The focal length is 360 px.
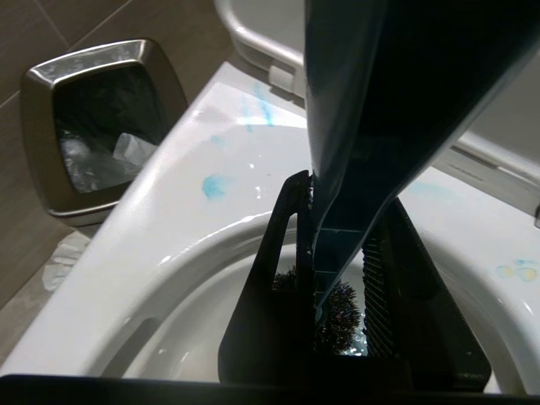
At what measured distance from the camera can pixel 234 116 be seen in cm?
26.6

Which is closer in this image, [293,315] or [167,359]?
[293,315]

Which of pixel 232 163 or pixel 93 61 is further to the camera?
pixel 93 61

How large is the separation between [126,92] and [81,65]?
62 millimetres

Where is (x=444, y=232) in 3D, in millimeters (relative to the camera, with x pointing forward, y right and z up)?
(217, 109, -19)

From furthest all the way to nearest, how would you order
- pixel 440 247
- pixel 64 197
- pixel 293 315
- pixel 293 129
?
pixel 64 197, pixel 293 129, pixel 440 247, pixel 293 315

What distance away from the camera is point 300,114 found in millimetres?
261

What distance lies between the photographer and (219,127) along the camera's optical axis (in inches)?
10.38

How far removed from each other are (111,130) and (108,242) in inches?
14.05

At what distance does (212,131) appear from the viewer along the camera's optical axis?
0.863ft

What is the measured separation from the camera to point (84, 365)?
210mm

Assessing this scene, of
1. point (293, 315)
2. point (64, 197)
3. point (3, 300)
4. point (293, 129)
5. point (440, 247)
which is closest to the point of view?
point (293, 315)

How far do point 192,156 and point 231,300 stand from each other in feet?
0.386

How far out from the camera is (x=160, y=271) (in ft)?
0.747

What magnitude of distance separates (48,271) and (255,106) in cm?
55.1

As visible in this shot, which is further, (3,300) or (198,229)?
(3,300)

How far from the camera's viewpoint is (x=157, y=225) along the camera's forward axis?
23.9 centimetres

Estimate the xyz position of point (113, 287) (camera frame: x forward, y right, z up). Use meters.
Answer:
(0.224, -0.094, -0.051)

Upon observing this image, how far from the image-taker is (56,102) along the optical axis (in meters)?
0.457

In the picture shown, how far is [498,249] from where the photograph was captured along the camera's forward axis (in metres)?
0.210

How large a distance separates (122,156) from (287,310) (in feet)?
1.686

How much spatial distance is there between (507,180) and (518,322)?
0.085 meters

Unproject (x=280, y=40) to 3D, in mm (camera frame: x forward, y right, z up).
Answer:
(233, 7, 104)
